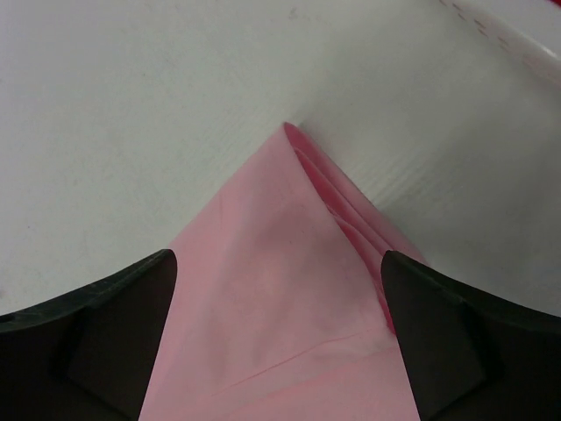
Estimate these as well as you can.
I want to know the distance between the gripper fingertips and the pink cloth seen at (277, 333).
86 millimetres

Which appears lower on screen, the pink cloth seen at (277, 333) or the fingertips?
the pink cloth seen at (277, 333)

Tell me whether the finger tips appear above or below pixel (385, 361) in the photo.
above

